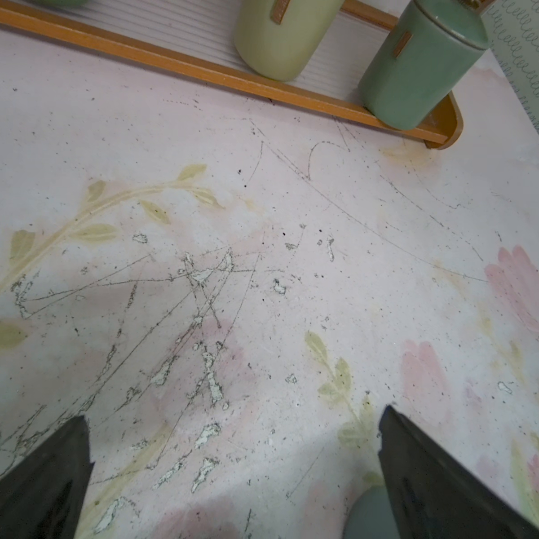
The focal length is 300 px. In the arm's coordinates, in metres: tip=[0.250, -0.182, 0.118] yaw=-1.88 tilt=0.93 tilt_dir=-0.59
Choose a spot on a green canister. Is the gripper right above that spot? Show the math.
Green canister: pixel (436, 41)
Spot straight below the gripper: (178, 418)
Offset right in the image ≈ 0.178 m
Offset up in the image ≈ 0.267 m
Image right, in the arm's axes = (cos(yaw), sin(yaw)) = (cos(-1.88), sin(-1.88)) = (-0.304, -0.953)
Image up, in the arm's axes = (-sin(yaw), cos(yaw)) = (0.953, -0.304)
Move = offset right · image right + offset up · image up = 0.178 · (-0.304, -0.953) + 0.267 · (0.953, -0.304) = (0.200, -0.251) m
Goal = tip + move = (0.250, -0.182) + (0.200, -0.251) = (0.450, -0.433) m
Length of the move = √(0.200² + (-0.251)²) = 0.321 m
Lined up (within 0.02 m)? 0.321 ≥ 0.02, so no
